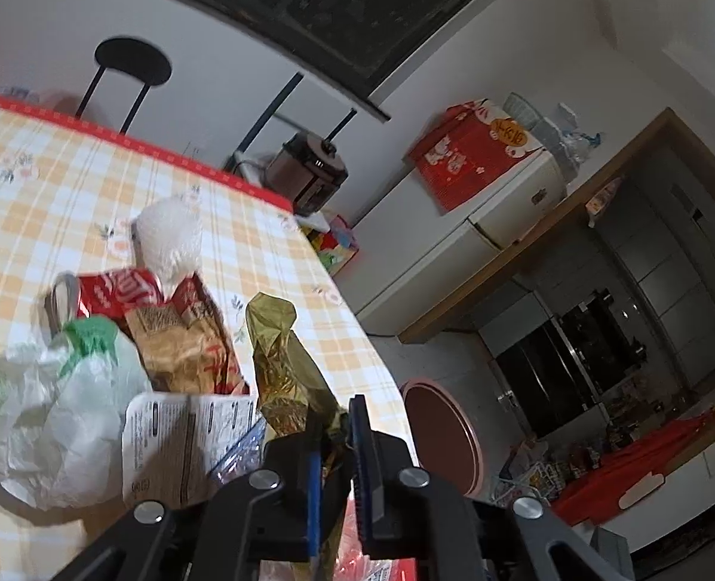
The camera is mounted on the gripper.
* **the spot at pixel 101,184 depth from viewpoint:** 0.39 meters
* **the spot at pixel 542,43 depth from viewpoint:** 1.54 meters
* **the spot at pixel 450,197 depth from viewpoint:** 1.69 meters
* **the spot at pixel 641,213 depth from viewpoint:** 2.77 meters
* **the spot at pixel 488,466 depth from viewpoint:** 2.18 meters
